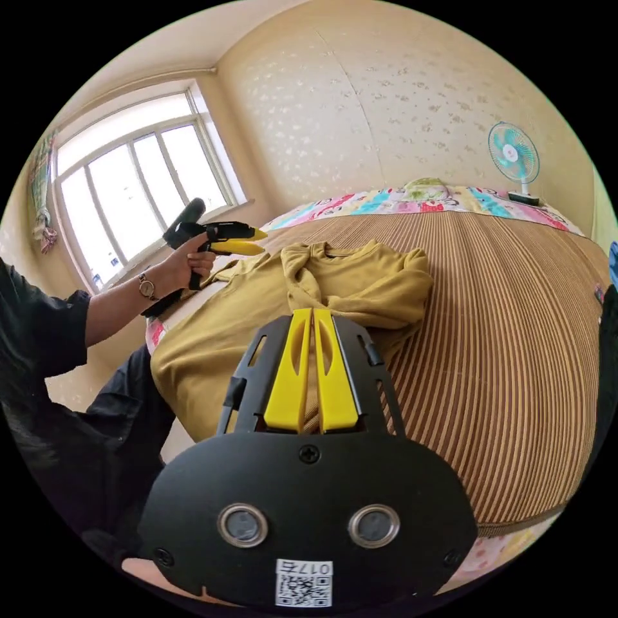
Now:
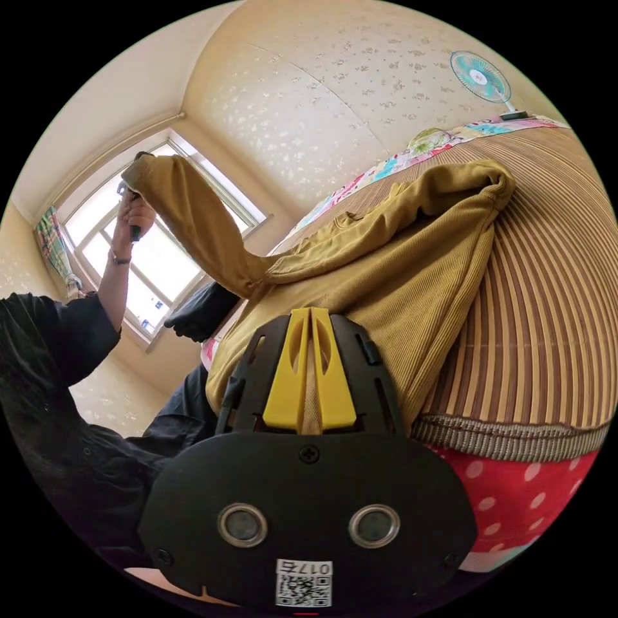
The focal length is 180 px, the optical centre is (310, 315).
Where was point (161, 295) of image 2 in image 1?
[119, 252]
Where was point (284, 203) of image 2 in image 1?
[269, 193]
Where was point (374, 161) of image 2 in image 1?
[368, 187]
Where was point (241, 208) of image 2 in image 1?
[226, 183]
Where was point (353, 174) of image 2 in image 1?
[344, 190]
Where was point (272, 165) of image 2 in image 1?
[272, 153]
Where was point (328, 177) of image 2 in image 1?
[320, 184]
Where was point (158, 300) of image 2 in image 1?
[115, 257]
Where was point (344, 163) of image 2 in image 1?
[340, 178]
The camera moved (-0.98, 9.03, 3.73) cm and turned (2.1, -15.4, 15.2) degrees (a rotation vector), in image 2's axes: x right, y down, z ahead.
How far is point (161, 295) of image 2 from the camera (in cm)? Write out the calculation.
In image 1: (119, 252)
Lens distortion: too large to triangulate
Depth ≈ 136.2 cm
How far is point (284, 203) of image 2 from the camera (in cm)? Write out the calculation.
In image 1: (269, 193)
Lens distortion: too large to triangulate
Depth ≈ 188.4 cm
